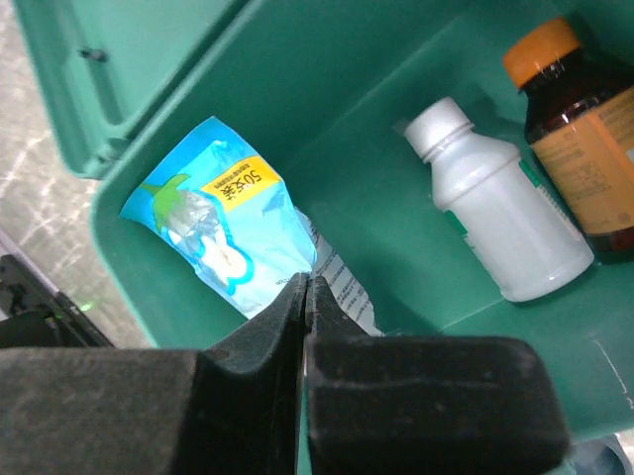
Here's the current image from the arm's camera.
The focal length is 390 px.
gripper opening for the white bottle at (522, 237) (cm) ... 4.0
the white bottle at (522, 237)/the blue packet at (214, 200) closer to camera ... blue packet
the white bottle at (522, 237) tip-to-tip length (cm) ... 9.8
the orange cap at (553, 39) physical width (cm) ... 1.5
